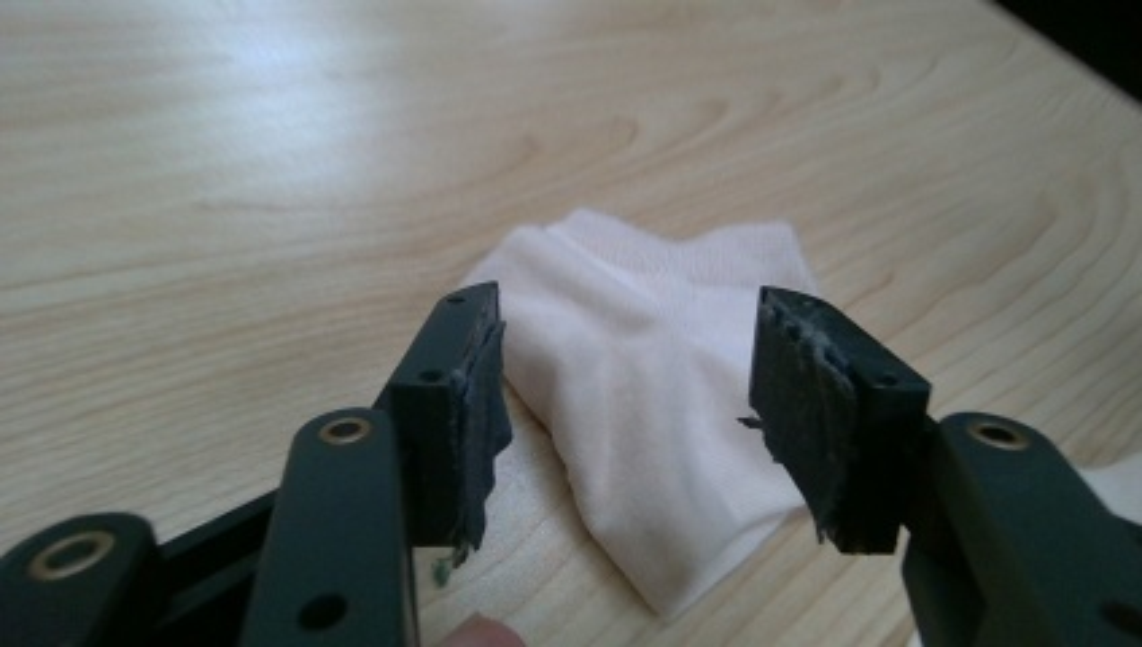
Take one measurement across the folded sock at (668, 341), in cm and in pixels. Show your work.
Actual size ≈ 9.8 cm
Edges: (601, 214), (770, 533)
Size in pixels = √((770 - 601)² + (533 - 214)²) = 361 px
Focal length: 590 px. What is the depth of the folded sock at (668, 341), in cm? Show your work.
Distance = focal length × actual size / size in pixels = 590 × 9.8 / 361 = 16.0 cm
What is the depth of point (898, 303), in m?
0.195
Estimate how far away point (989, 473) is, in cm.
6.0
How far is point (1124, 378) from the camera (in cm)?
20.6
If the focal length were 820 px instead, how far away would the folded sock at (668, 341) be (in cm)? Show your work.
Distance = focal length × actual size / size in pixels = 820 × 9.8 / 361 = 22.3 cm
